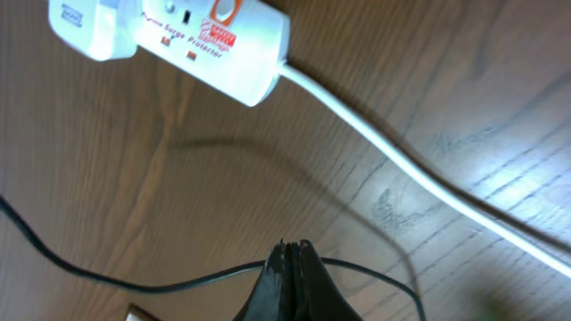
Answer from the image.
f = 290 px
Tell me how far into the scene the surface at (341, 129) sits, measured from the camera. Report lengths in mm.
~222mm

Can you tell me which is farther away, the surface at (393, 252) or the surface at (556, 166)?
the surface at (393, 252)

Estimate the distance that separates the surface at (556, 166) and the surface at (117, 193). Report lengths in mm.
~390mm

